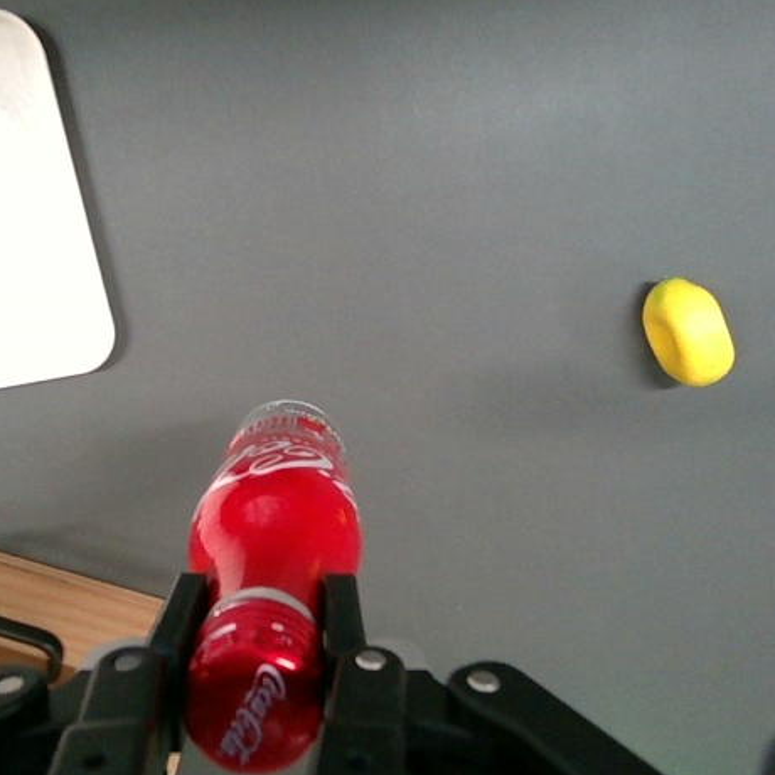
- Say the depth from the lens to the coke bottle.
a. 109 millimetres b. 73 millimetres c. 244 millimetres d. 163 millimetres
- d. 163 millimetres
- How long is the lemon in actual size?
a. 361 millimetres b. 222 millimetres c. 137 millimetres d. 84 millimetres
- d. 84 millimetres
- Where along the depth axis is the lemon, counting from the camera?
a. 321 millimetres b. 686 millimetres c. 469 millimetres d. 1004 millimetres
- c. 469 millimetres
